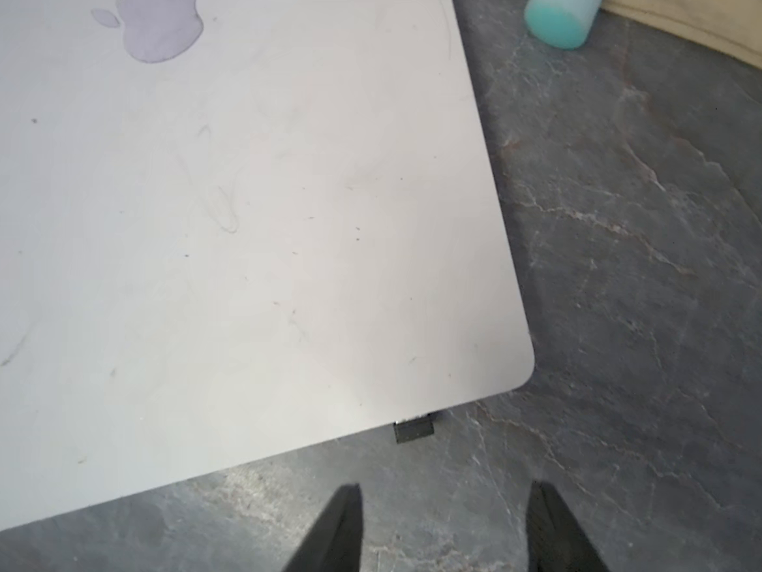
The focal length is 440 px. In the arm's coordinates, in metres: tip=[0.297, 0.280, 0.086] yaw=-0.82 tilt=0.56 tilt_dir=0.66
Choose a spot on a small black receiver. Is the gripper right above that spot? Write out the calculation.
Small black receiver: pixel (416, 429)
Spot straight below the gripper: (433, 426)
Offset right in the image ≈ -0.006 m
Offset up in the image ≈ -0.001 m
Image right, in the arm's axes = (cos(yaw), sin(yaw)) = (cos(-0.82), sin(-0.82)) = (0.682, -0.731)
Image up, in the arm's axes = (-sin(yaw), cos(yaw)) = (0.731, 0.682)
Move = offset right × image right + offset up × image up = -0.006 × (0.682, -0.731) + (-0.001) × (0.731, 0.682) = (-0.005, 0.004) m
Goal = tip + move = (0.297, 0.280) + (-0.005, 0.004) = (0.292, 0.284) m
Length of the move = √((-0.005)² + 0.004²) = 0.006 m
Lined up (within 0.02 m)? 0.006 < 0.02, so yes
